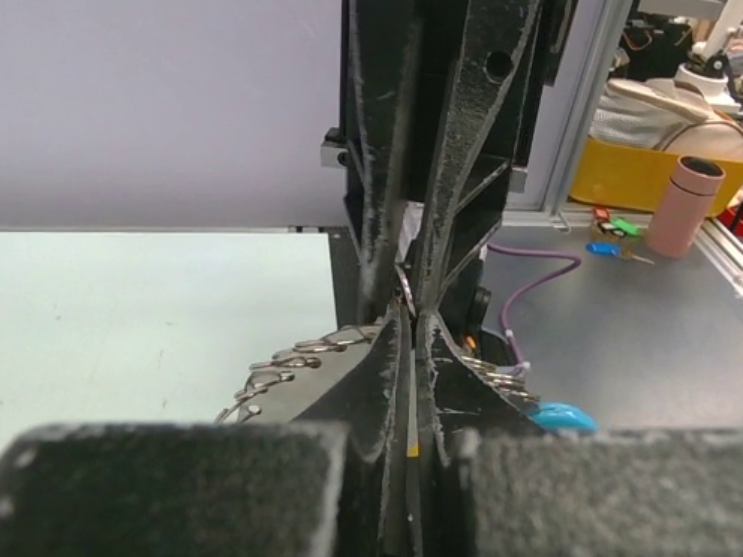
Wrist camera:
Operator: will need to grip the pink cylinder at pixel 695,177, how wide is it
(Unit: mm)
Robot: About 62 mm
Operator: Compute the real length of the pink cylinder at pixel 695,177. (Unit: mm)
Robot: About 143 mm
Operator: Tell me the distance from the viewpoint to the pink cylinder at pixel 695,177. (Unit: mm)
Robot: About 775 mm
